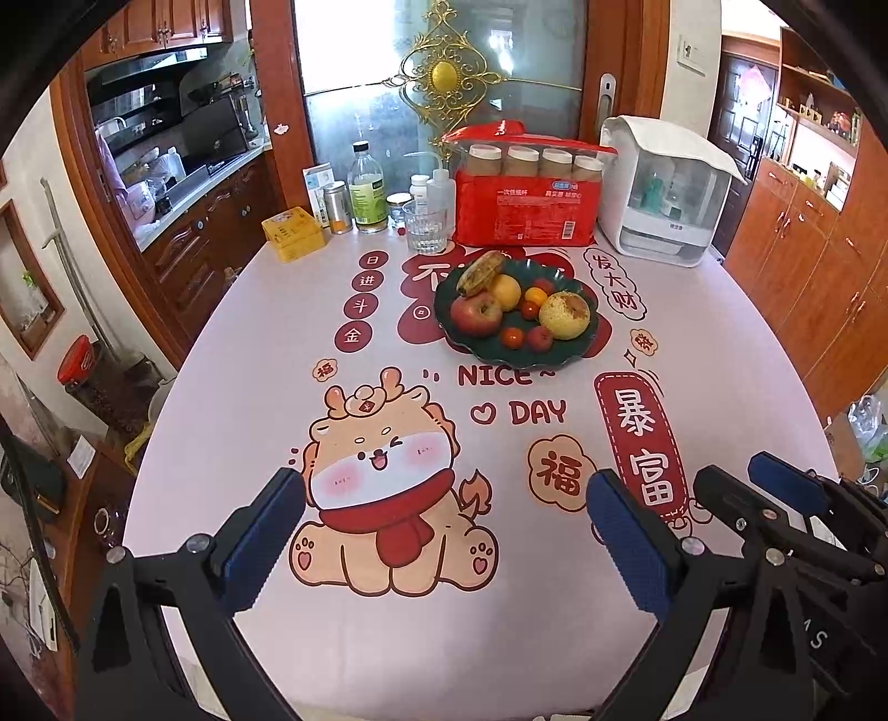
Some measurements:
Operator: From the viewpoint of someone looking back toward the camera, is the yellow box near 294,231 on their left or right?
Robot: Right
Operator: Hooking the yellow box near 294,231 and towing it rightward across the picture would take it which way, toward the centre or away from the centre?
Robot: Toward the centre
